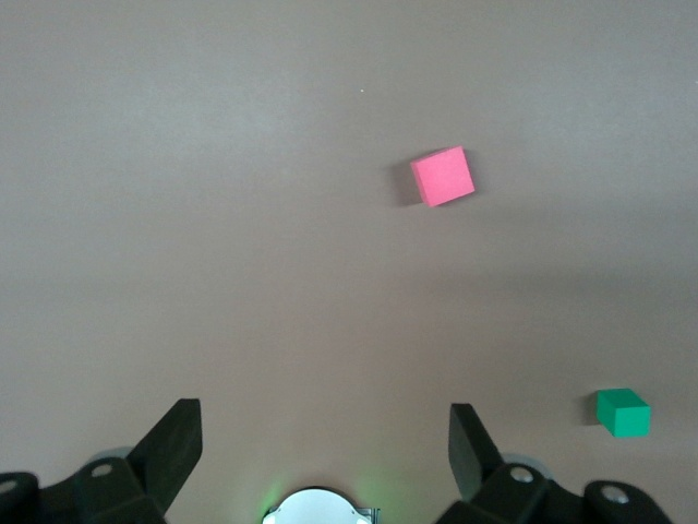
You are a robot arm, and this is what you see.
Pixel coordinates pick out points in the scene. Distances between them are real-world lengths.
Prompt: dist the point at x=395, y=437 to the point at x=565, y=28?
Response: 63.6 centimeters

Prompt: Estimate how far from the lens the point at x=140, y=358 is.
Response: 67.1 centimeters

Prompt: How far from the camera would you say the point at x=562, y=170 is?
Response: 57.8 centimeters

